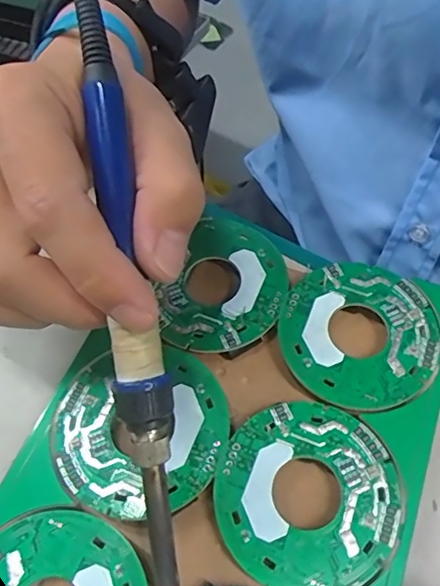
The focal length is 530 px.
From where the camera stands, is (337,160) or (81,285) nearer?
(81,285)

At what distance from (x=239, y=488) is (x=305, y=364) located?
5.7 cm

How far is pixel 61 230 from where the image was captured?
0.155 m

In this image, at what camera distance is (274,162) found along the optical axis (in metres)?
0.506

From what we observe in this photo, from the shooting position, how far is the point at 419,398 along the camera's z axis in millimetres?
217

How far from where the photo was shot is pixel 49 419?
0.221 meters

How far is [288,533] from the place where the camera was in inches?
7.69

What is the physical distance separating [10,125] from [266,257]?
13.0cm

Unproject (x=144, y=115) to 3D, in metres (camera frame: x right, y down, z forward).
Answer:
(-0.027, -0.063, 0.190)

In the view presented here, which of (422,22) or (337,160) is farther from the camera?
(337,160)

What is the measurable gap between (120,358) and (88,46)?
104mm

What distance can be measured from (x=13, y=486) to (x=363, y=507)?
133mm

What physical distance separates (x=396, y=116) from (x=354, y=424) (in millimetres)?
176

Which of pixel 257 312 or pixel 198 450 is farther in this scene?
pixel 257 312

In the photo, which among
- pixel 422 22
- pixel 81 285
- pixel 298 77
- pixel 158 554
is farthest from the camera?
pixel 298 77

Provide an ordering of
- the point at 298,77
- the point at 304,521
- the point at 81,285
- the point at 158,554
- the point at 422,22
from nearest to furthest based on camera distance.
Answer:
the point at 81,285 → the point at 158,554 → the point at 304,521 → the point at 422,22 → the point at 298,77

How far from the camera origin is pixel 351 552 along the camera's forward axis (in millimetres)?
191

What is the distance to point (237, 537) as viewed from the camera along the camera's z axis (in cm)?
19.6

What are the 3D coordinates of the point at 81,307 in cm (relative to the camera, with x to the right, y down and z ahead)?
(-4.5, 0.5, 17.7)

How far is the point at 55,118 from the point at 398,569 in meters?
0.192

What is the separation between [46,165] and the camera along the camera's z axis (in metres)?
0.157

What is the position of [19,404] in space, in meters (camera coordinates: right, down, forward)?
(-0.088, 0.049, 0.238)

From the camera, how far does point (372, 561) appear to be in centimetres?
18.9
